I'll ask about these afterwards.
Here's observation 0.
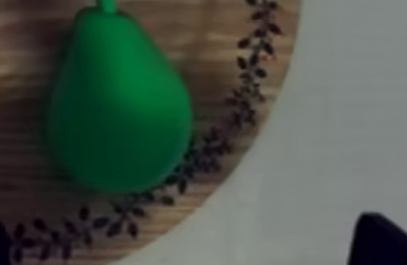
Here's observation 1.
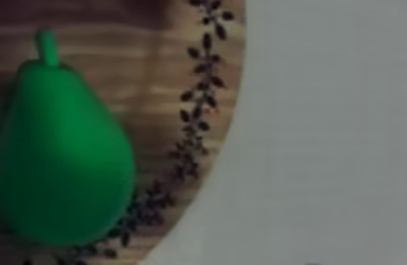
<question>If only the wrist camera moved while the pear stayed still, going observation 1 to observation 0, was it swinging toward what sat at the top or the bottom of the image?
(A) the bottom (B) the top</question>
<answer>(A)</answer>
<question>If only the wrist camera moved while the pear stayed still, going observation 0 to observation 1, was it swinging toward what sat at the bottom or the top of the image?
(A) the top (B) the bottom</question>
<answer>(A)</answer>
